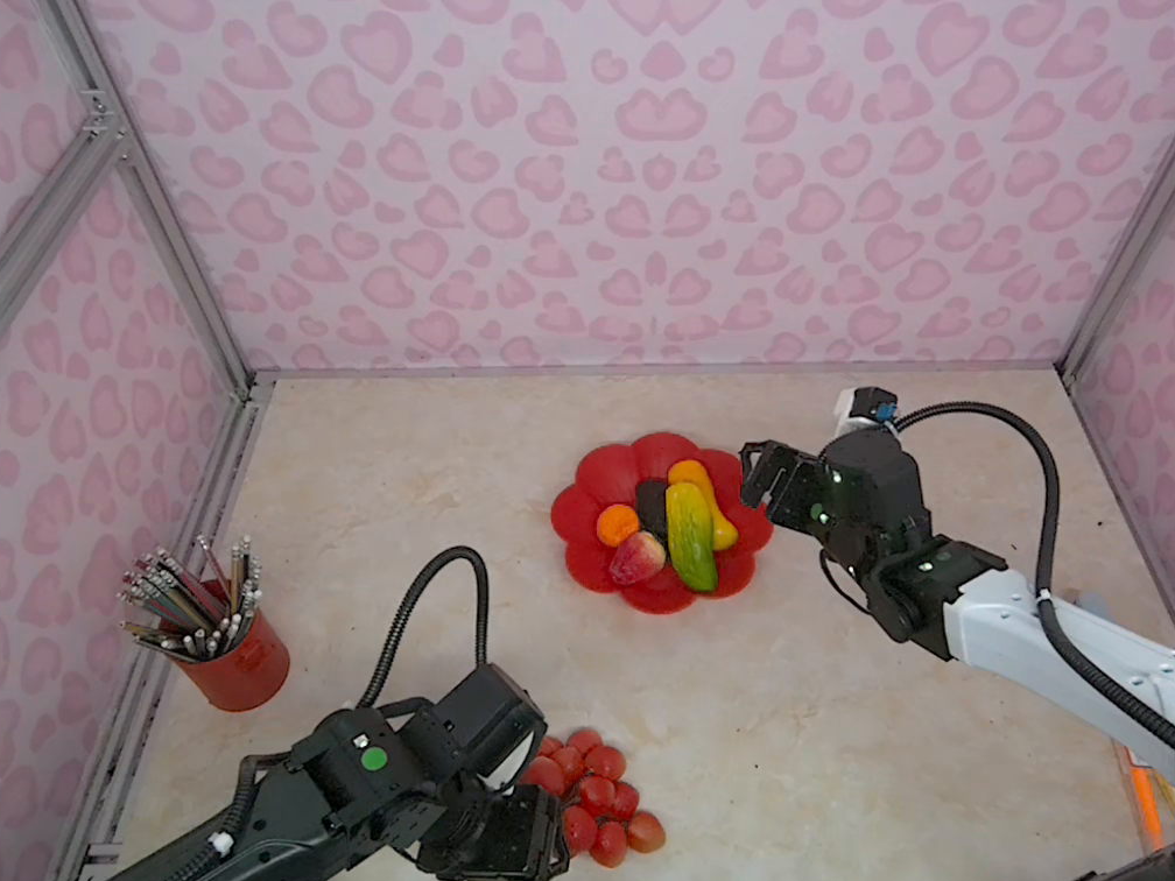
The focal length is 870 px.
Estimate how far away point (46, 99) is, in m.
0.874
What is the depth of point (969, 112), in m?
0.982
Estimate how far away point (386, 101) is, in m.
0.966
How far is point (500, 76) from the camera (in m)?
0.954
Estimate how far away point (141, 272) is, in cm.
103.9
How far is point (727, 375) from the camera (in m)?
1.226
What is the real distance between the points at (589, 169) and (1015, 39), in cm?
47.9
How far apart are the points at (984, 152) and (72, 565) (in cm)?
111.2
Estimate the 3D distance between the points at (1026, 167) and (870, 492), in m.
0.592
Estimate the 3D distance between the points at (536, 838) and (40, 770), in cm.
53.8
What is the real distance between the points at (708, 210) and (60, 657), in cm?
87.2
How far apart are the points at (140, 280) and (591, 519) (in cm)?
61.1
